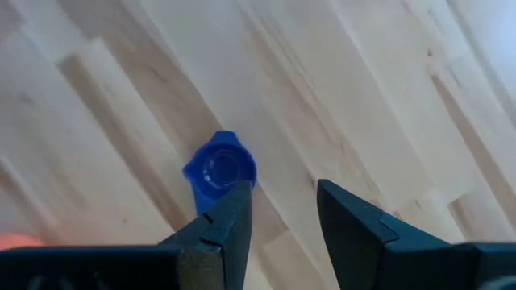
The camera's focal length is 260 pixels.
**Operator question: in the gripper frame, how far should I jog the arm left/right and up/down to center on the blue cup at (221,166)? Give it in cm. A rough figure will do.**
Move 5 cm to the left and 4 cm down.

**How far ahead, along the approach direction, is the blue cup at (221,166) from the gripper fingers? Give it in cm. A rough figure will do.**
11 cm forward.

